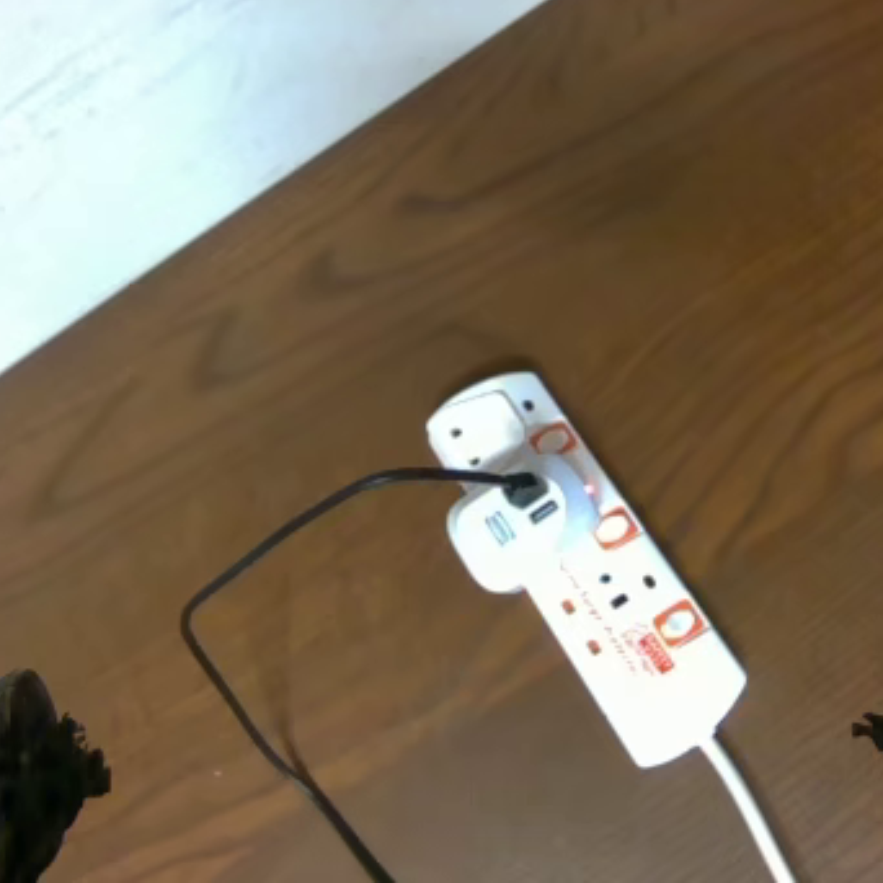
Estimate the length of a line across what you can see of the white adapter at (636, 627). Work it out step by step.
True size: about 6.5 cm
Endpoints: (577, 670), (686, 592)
Size in pixels = sqrt((686 - 577)^2 + (670 - 592)^2) = 134 px
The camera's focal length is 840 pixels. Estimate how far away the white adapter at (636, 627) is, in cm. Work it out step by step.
Distance from the camera = focal length * true size / size in pixels = 840 * 6.5 / 134 = 40.7 cm
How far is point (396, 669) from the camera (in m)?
0.45
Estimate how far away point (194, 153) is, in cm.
50.6
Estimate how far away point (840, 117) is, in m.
0.48
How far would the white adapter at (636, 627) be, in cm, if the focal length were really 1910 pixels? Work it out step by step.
Distance from the camera = focal length * true size / size in pixels = 1910 * 6.5 / 134 = 92.6 cm
